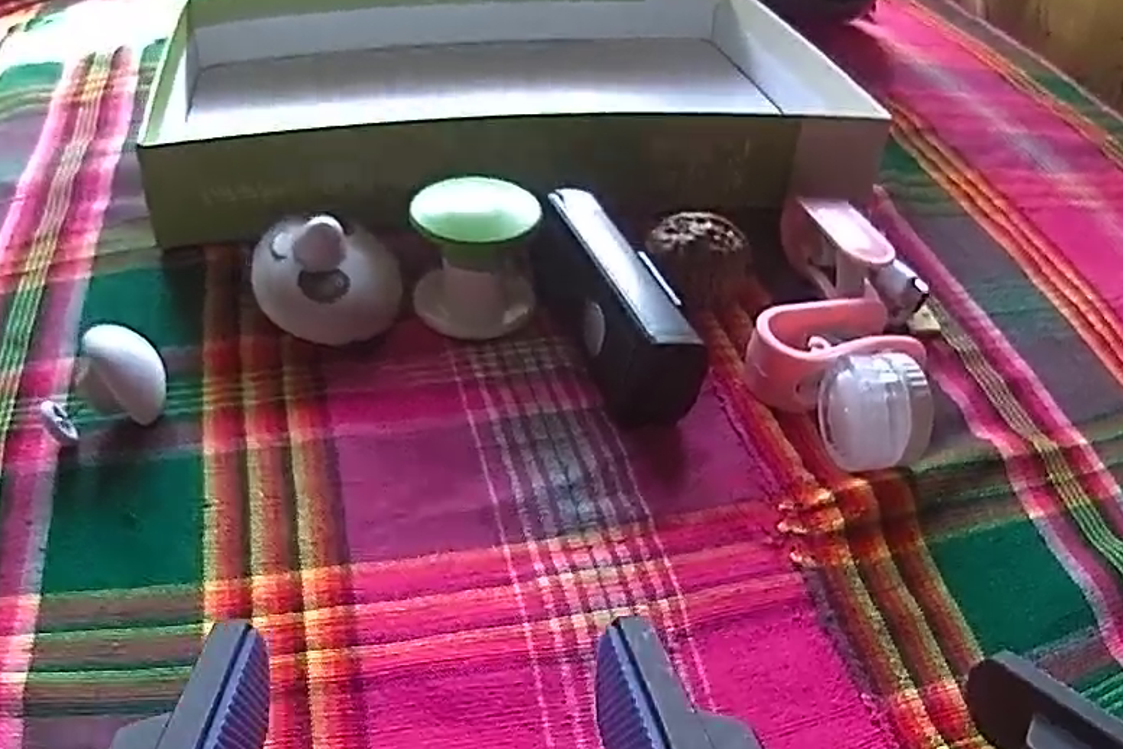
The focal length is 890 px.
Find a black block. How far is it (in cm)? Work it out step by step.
Pixel: (622, 330)
Endpoints: (572, 331), (661, 278)
Size in the image = √((661 - 572)² + (331 - 278)²) = 104 px
True size ≈ 2.5 cm
Depth = focal length × true size / size in the image = 890 × 2.5 / 104 = 21.4 cm
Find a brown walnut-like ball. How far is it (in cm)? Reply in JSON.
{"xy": [701, 243], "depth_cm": 22.4}
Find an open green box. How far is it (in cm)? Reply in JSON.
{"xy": [506, 156], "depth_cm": 25.1}
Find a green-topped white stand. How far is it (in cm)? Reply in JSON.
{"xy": [473, 243], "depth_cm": 21.0}
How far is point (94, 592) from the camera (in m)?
0.17
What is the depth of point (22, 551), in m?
0.18
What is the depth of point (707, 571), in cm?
17.7
